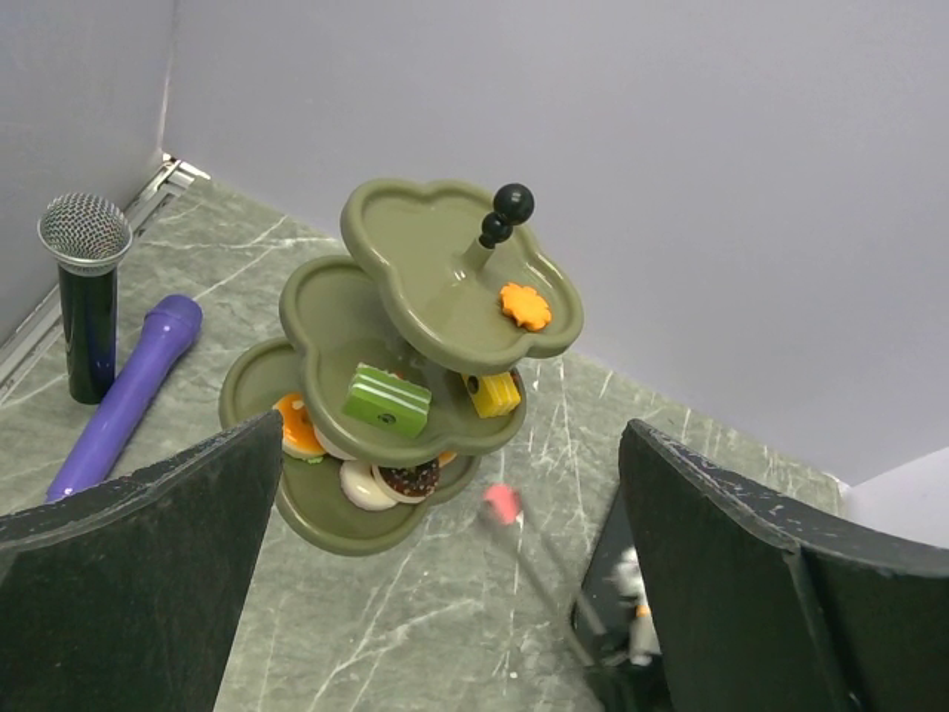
Prompt: How far is the orange pastry at 522,303 laterally from where the fingertips are? Round it.
Response: I'd say 4 cm to the right.

Prompt: The microphone at 86,233: left or right of the hand?
Response: Looks like left.

Prompt: What's the depth to the orange pastry at 522,303? Round it.
Response: Maybe 44 cm.

Prompt: From the fingertips, how far forward (along the gripper axis) is the microphone at 86,233? Round it.
Response: Around 21 cm to go.

